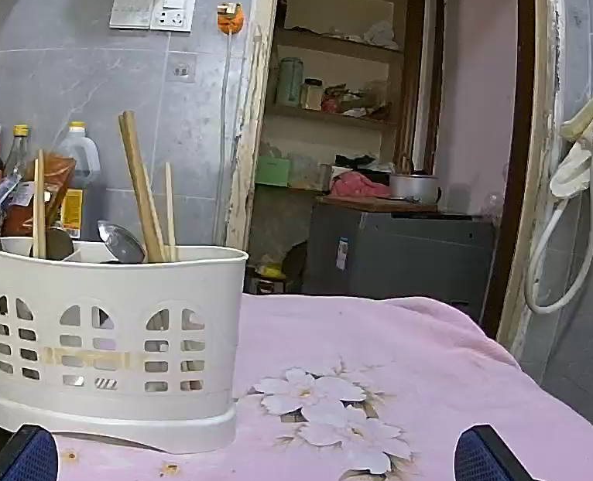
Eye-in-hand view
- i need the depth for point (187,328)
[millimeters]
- 275 mm.
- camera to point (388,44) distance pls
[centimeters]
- 221.8 cm.
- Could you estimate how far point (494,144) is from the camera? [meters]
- 1.573 m.
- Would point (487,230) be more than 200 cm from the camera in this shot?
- No.
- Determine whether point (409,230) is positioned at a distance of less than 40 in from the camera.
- No.
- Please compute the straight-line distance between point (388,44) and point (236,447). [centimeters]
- 228.7 cm.
